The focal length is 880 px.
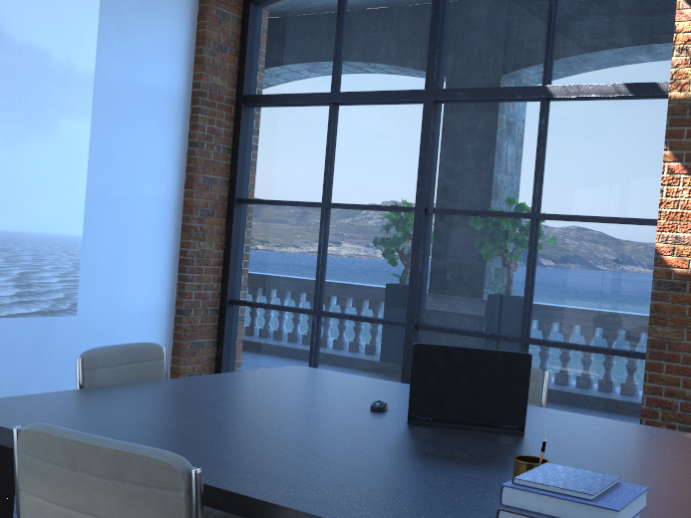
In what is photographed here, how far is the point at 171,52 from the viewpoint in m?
6.81

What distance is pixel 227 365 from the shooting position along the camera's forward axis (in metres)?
7.33

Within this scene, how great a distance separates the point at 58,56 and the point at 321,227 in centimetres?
221

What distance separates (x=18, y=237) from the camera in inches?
230

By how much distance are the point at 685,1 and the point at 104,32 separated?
12.6ft

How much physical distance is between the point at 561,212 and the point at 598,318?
73 centimetres

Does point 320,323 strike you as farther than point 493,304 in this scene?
Yes

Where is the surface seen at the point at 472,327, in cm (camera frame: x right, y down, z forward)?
(88, 47, 610)

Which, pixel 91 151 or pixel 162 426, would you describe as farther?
pixel 91 151

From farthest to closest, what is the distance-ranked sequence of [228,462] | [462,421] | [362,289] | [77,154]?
[362,289] → [77,154] → [462,421] → [228,462]

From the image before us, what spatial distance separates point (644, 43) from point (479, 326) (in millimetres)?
2138

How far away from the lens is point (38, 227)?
5.96 metres

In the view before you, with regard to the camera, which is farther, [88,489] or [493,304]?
[493,304]

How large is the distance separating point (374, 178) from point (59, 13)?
2.43 meters

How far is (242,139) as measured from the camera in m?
7.27

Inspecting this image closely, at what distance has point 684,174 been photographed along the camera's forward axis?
4.86m

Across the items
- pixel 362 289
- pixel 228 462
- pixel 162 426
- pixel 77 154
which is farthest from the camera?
pixel 362 289

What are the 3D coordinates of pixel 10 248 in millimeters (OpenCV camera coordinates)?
(-2157, -67, 5800)

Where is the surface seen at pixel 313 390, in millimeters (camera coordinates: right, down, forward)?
(-125, 520, 3477)

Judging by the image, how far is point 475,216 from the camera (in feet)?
20.1

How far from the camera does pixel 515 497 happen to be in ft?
6.02

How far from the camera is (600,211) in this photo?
5613 millimetres

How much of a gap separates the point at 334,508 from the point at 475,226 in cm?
435
